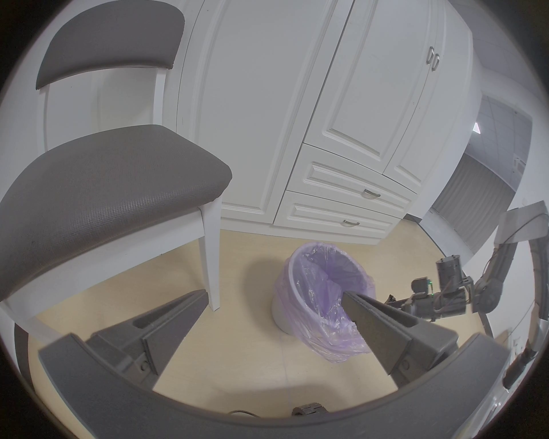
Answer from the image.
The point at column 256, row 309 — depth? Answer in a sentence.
The camera depth at the point at column 256, row 309 is 438 millimetres.
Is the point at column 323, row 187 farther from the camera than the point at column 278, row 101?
Yes
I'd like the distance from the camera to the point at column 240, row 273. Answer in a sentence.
By my estimate, the point at column 240, row 273 is 522 millimetres from the camera.
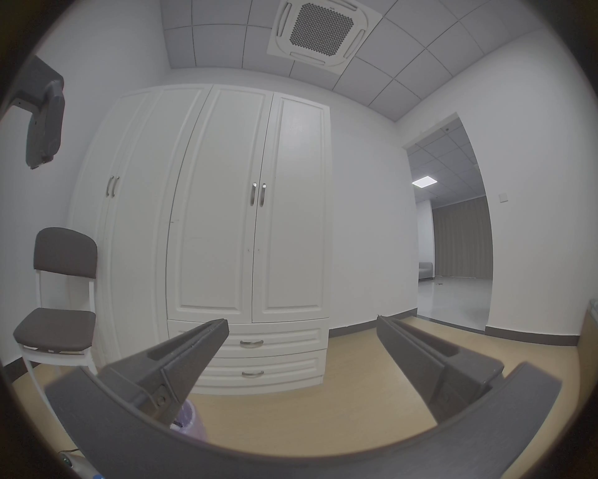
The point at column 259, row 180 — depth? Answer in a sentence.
The camera depth at the point at column 259, row 180 is 750 millimetres.
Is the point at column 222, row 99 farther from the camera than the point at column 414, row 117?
No
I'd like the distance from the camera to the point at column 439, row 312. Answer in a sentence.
By my estimate, the point at column 439, row 312 is 1726 millimetres from the camera.
